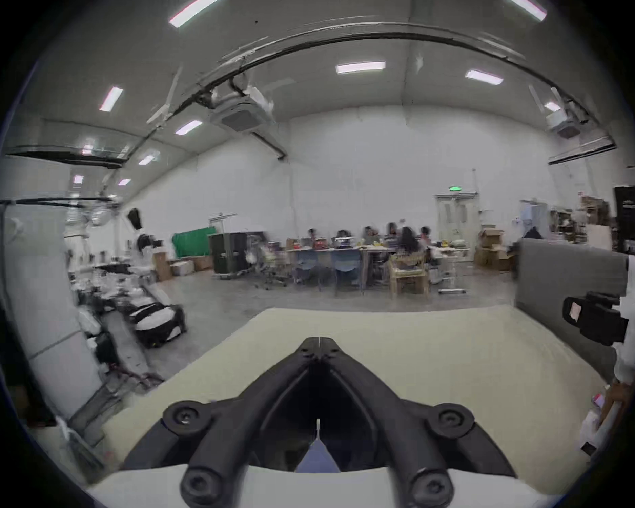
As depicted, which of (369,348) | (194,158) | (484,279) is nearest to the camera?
(369,348)

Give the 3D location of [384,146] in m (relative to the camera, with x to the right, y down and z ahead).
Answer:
(2.129, -3.478, 5.355)

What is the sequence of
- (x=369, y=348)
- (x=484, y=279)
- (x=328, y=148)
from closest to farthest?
(x=369, y=348), (x=484, y=279), (x=328, y=148)

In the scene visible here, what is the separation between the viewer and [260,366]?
0.784 meters

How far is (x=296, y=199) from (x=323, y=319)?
5590 millimetres

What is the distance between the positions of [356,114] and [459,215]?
189.85 inches

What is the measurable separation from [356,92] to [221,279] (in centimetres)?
715.3

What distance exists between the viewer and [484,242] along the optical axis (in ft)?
14.642

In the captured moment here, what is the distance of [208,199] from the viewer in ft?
24.213

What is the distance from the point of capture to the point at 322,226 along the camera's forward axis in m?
6.202

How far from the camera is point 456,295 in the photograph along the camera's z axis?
102.99 inches

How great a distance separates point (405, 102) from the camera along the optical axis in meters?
4.531

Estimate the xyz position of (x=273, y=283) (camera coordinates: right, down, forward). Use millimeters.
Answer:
(-1029, 692, 4374)

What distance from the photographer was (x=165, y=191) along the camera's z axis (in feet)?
25.644

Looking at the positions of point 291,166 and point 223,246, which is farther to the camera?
point 291,166

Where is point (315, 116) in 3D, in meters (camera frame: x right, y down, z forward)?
(-0.080, -4.938, 5.812)

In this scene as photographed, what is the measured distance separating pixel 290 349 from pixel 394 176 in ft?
19.414

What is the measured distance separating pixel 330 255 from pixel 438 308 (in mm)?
2152

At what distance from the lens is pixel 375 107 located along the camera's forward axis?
5223 millimetres

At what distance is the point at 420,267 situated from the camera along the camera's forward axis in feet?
9.450

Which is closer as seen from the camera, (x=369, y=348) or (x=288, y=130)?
(x=369, y=348)

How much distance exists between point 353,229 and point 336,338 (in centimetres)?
517.6

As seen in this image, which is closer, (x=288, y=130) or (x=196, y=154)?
(x=288, y=130)
